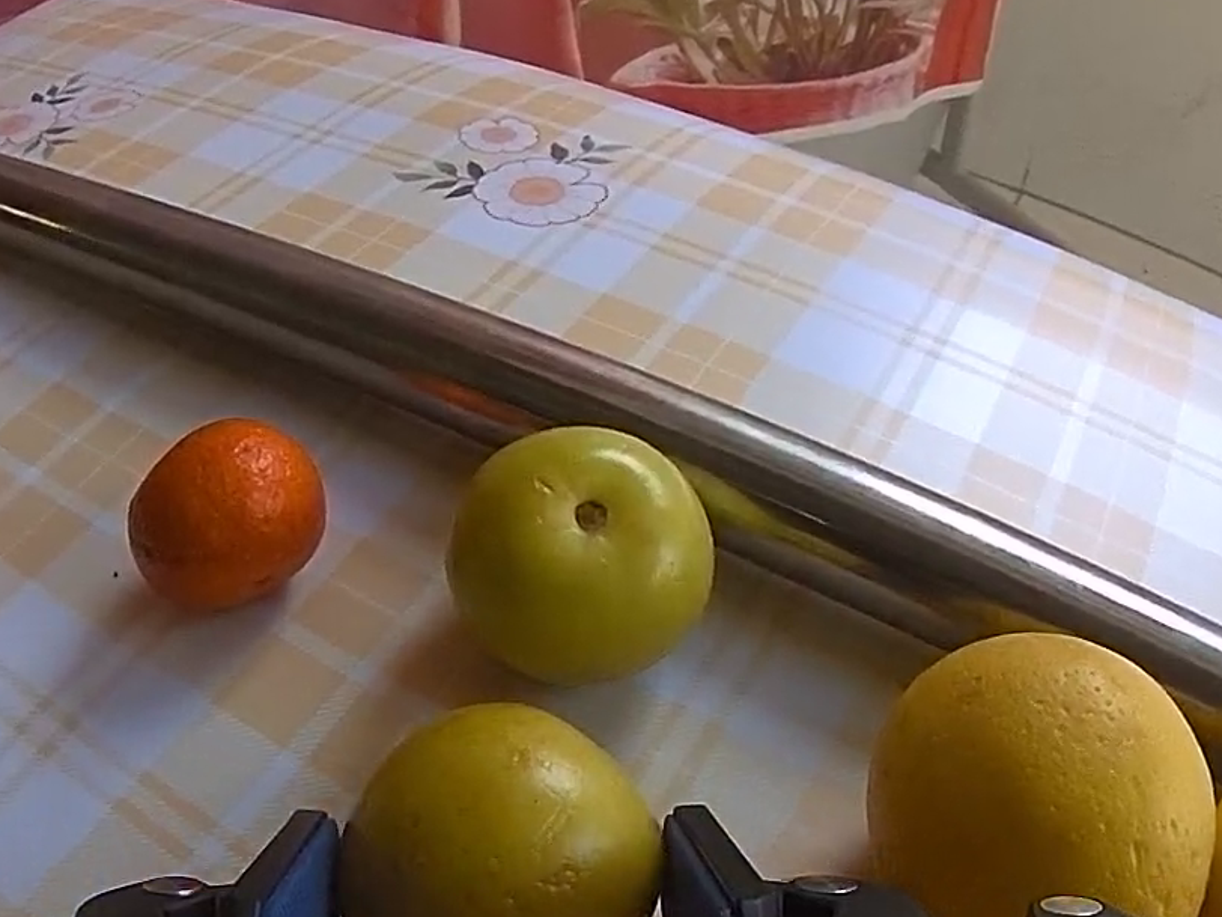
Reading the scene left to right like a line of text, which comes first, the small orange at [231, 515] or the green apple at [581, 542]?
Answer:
the small orange
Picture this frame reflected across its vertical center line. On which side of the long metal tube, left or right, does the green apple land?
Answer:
right
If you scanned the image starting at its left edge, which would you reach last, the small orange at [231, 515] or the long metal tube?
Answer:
the long metal tube
